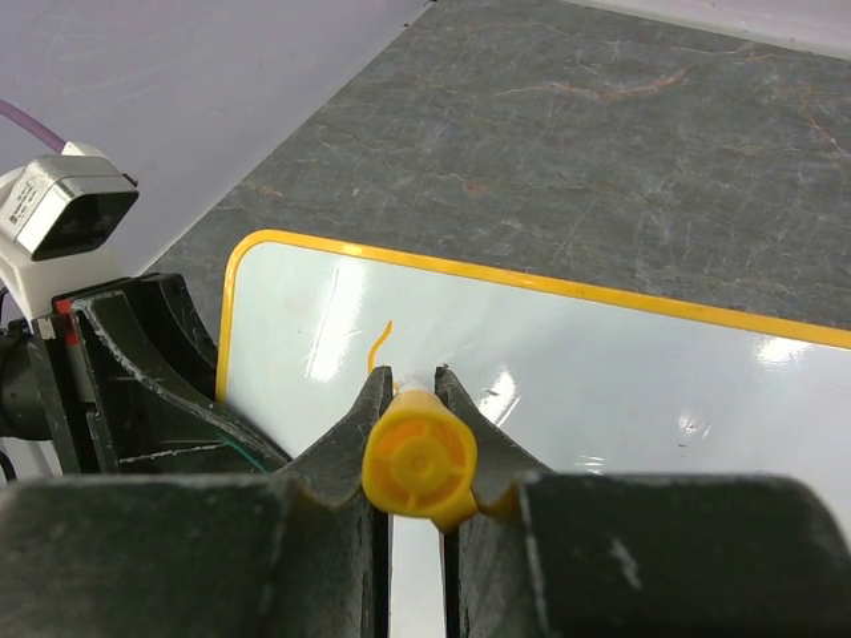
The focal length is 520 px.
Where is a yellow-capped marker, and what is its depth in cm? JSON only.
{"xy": [420, 452], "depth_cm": 7.3}
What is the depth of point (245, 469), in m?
0.244
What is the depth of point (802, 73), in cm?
43.6
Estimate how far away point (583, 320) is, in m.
0.190
